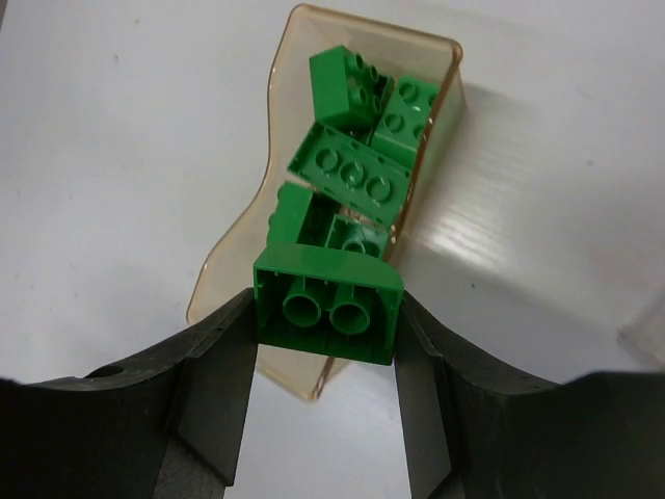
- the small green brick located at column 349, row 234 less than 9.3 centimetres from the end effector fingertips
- Yes.
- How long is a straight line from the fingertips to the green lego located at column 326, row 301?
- 1.6 centimetres.
